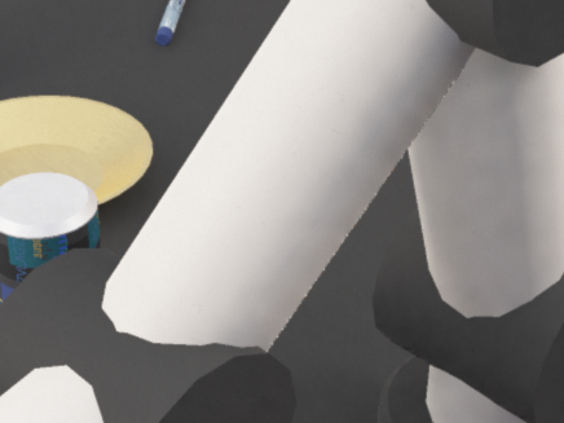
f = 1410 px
As seen in the photo, which lies farther from the camera: the plate located at (34, 146) or the marker located at (172, 13)?
Answer:
The marker, I'd say.
The point at (303, 313) is how far from the camera?
Answer:
Close to 809 mm.
Is the point at (404, 164) less than 1900 mm from the camera? Answer yes or no.
Answer:
yes
Estimate the camera's range to the point at (149, 239).
Answer:
I'd say 516 mm.
How far off is the point at (16, 216) from the plate located at (34, 146)?
Answer:
~306 mm
So how far away from us is the point at (211, 391) in this picture?
Answer:
The point at (211, 391) sits about 500 mm away.
What distance separates the point at (16, 216) from the camera?
Answer:
About 648 mm from the camera.
